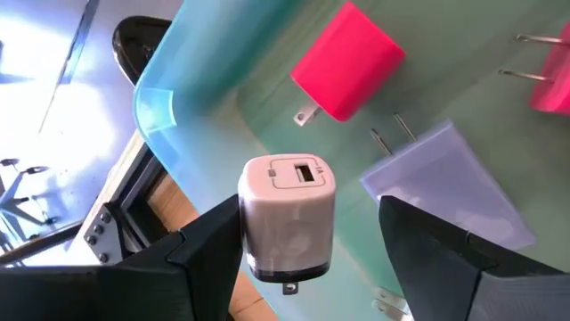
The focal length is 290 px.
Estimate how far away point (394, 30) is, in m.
0.141
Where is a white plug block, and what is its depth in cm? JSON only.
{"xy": [287, 214], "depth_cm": 8.4}
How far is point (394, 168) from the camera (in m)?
0.132
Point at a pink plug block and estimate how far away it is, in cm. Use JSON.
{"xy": [350, 61], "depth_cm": 12.0}
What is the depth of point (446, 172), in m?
0.118
